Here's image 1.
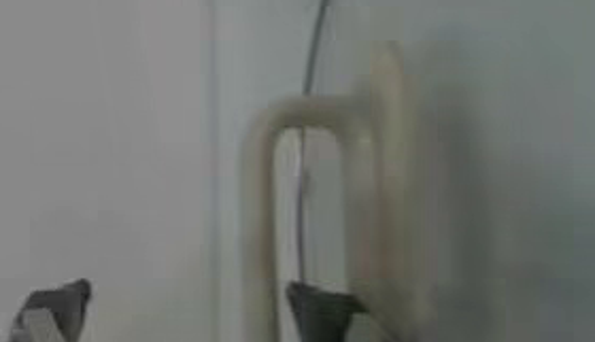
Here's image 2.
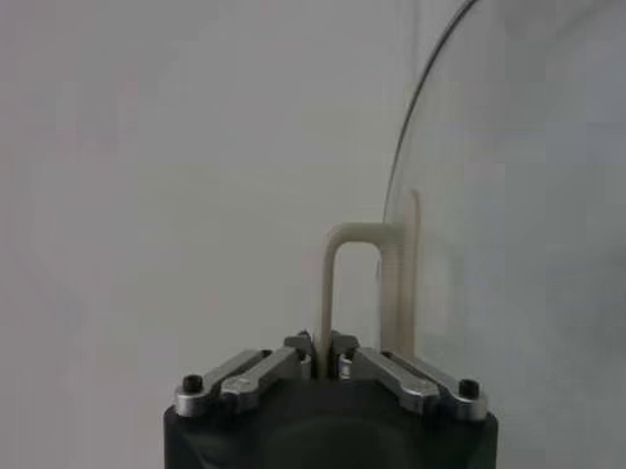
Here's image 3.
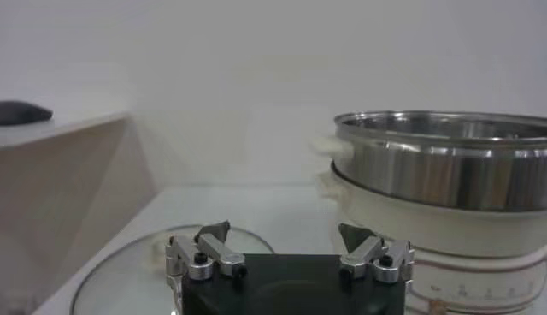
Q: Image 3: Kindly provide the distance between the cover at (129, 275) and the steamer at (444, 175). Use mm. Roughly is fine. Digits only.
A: 457
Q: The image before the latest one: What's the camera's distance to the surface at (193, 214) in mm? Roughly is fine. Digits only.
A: 562
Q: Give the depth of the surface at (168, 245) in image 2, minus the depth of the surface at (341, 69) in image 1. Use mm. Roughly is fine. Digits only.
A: 245
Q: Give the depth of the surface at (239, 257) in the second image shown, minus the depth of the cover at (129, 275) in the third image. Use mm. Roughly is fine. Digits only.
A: 132
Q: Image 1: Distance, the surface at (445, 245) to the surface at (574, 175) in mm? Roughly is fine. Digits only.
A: 77
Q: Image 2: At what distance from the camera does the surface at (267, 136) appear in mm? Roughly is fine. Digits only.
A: 571
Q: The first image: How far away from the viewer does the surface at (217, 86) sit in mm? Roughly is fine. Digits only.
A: 542
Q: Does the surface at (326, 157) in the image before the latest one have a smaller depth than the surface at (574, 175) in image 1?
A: no
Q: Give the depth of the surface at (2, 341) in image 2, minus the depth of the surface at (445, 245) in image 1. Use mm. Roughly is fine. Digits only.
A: 283
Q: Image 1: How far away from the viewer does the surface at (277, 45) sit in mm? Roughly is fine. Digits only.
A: 401
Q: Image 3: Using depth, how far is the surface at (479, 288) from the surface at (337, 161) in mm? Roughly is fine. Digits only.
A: 218
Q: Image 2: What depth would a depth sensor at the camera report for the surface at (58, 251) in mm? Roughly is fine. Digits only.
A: 548
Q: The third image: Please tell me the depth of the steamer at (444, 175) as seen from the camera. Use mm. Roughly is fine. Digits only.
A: 292
